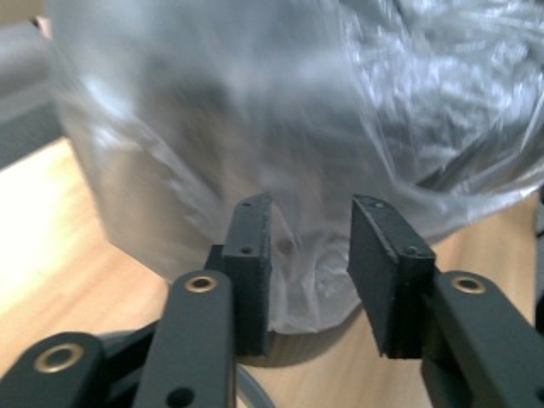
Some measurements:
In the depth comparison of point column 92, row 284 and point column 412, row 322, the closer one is point column 412, row 322.
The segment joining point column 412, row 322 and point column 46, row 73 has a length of 220.7 cm.
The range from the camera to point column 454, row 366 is 6.6 cm.
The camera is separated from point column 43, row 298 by 33.8 cm.
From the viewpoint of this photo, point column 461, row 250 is 44.8 cm away.
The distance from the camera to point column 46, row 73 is 183.9 cm.
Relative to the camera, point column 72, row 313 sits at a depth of 33.1 cm.
